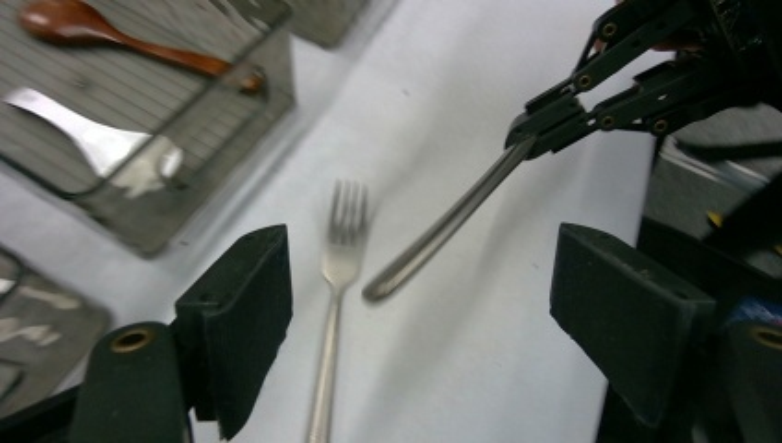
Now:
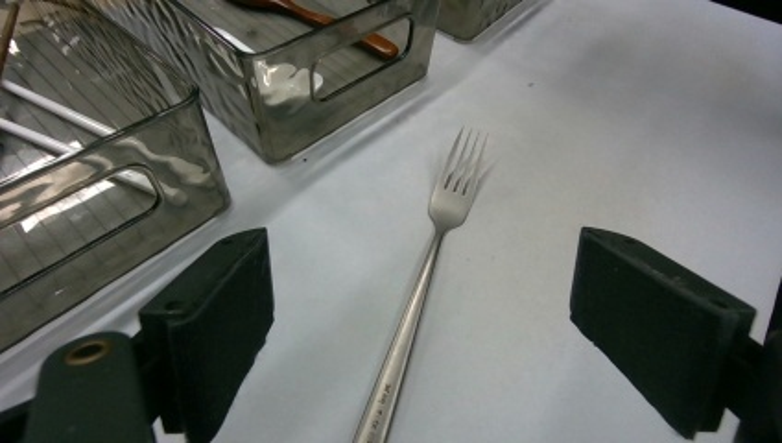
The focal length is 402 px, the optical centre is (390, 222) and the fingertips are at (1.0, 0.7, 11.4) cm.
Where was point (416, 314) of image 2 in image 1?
[328, 386]
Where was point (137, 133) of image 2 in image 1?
out of view
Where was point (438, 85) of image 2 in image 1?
[310, 113]
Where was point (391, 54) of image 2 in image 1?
[254, 88]
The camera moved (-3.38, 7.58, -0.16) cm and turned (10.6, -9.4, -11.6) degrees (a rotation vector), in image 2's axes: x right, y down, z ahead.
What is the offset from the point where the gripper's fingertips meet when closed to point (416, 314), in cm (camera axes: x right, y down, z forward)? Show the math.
In image 1: (328, 386)
Lens distortion: small
Corrected for the turn = (328, 386) rotated by (-10.6, 9.4, 11.6) degrees = (350, 465)
Disparity in y = 465 − 314 = 151 px
Pixels from centre = 465 − 222 = 243 px
Depth = (focal length × move down − pixels from centre × move ahead) ÷ disparity = (402 × 7.58 − 243 × (-0.16)) ÷ 151 = (3047.16 − (-38.88)) ÷ 151 = 3086.04 ÷ 151 = 20.4 cm
Right of the camera = (x − centre x) × depth ÷ focal length = (416 − 390) × 20.4 ÷ 402 = 1.3 cm
Down from the camera = (y − centre y) × depth ÷ focal length = (314 − 222) × 20.4 ÷ 402 = 4.7 cm
Offset = (right, down, depth) − fingertips = (1.3, 4.7, 20.4) − (1.0, 0.7, 11.4) = (0.3, 4.0, 9.0) cm
Between the fingers? no
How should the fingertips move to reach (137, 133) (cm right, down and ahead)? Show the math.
In image 1: out of view, so can't triangulate
Depth ≈ 15.6 cm
Right of the camera = (x − centre x) × depth ÷ focal length = (137 − 390) × 15.6 ÷ 402 = -9.8 cm
Down from the camera = (y − centre y) × depth ÷ focal length = (133 − 222) × 15.6 ÷ 402 = -3.5 cm
Offset = (right, down, depth) − fingertips = (-9.8, -3.5, 15.6) − (1.0, 0.7, 11.4) = (-10.8, -4.2, 4.2) cm
Between the fingers? no
